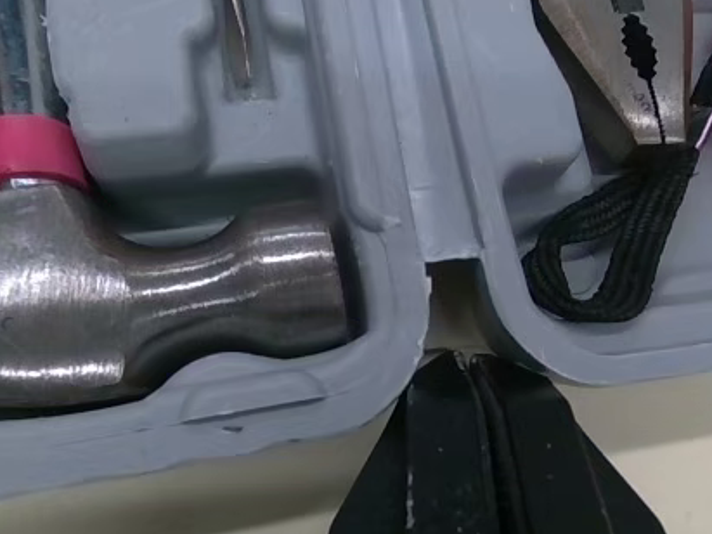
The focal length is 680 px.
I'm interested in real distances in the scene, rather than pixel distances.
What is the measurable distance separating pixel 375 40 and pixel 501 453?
0.193 feet

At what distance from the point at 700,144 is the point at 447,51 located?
4.4 cm

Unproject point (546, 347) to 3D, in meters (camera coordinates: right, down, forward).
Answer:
(0.024, 0.010, 0.085)

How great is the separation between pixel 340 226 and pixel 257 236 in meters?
0.011

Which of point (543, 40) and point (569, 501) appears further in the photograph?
point (543, 40)

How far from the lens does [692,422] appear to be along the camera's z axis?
102 millimetres

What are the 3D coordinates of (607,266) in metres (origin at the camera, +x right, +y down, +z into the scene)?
(0.037, 0.000, 0.098)

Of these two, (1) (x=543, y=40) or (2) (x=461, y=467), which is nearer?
(2) (x=461, y=467)

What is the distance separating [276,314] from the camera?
3.29 inches

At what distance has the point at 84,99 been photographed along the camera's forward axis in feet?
0.307

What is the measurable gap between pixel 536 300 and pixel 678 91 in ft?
0.134

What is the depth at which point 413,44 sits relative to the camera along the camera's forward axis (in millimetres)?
100

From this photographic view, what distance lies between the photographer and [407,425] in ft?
0.251

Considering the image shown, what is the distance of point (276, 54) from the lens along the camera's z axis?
0.100 m

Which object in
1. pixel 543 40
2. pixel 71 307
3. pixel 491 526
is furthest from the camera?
pixel 543 40

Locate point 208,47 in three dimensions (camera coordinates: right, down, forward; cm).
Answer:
(-2.0, -3.1, 10.0)

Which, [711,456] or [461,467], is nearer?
[461,467]

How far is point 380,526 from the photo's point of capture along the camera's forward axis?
64 millimetres

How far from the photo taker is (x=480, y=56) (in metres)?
0.101

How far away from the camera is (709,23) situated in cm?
11.7

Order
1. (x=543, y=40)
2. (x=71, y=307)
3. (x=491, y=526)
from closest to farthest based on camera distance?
(x=491, y=526)
(x=71, y=307)
(x=543, y=40)

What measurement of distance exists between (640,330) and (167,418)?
6.1cm
